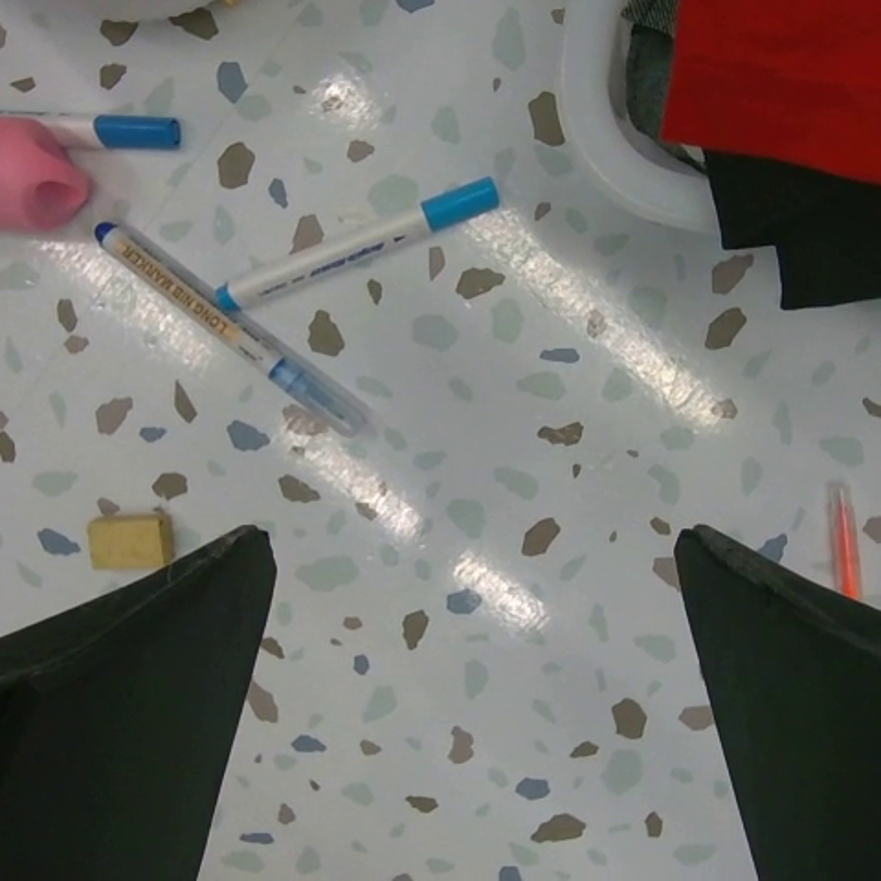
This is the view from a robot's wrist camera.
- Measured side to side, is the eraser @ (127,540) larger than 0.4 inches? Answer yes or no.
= Yes
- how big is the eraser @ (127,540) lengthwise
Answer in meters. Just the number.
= 0.036
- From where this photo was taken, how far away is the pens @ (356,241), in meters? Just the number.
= 0.291
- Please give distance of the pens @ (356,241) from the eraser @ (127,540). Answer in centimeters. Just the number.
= 16.3
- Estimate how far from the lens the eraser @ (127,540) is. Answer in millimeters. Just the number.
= 314
